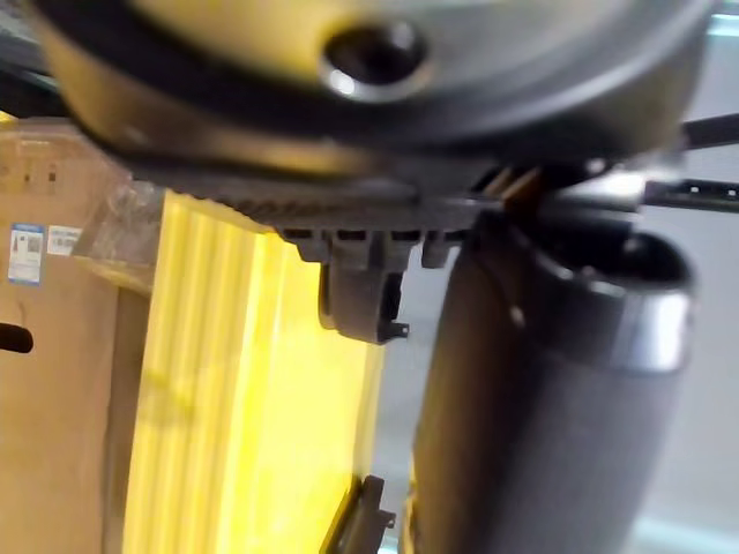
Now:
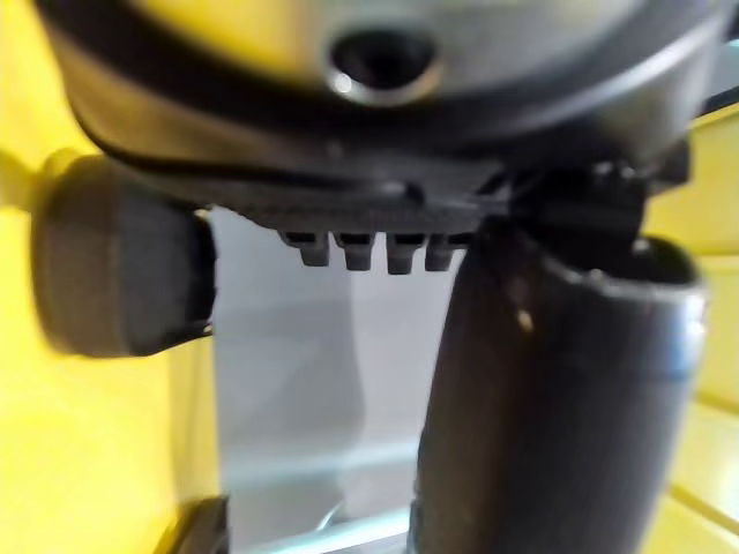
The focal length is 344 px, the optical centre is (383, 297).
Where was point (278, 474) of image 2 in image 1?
[396, 473]
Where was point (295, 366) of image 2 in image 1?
hidden
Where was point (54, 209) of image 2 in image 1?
hidden
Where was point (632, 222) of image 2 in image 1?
on the gripper
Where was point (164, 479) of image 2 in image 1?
[343, 444]
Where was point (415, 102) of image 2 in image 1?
moved
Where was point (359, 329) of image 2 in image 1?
hidden
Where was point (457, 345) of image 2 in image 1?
on the gripper
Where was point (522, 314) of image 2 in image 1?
on the gripper
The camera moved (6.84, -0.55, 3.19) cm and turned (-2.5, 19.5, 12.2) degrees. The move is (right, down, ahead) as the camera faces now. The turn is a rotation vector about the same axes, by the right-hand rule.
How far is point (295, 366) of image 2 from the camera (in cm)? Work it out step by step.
Match in image 1: hidden, so can't triangulate
Depth ≈ 74.0 cm
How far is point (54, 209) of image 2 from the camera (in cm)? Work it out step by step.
Match in image 1: hidden, so can't triangulate
Depth ≈ 18.8 cm
